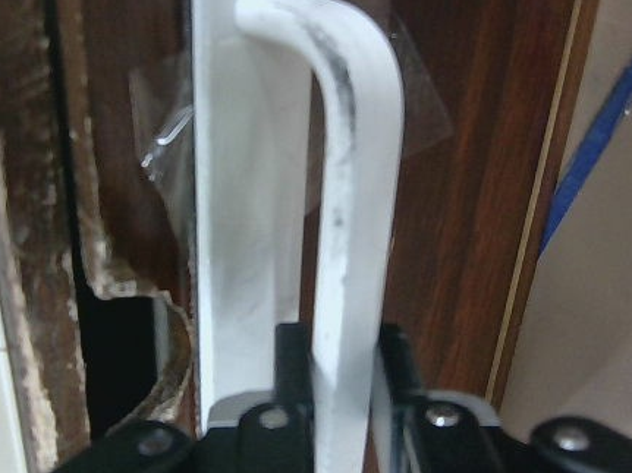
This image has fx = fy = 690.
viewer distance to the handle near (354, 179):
12 cm
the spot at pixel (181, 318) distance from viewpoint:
16 cm
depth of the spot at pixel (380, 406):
14 cm
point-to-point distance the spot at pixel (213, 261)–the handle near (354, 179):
4 cm
